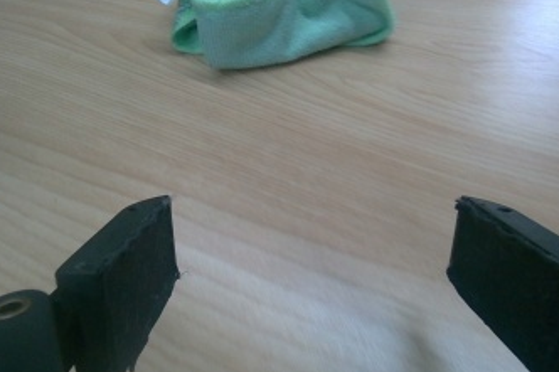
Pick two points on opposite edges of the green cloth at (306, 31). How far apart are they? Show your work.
Real size ≈ 13.3 cm
Edge pixels: (174, 31), (391, 31)
Apparent size = 391 - 174 = 217 px
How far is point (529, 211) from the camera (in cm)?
14.4
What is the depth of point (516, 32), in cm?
21.2
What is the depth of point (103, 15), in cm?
28.7
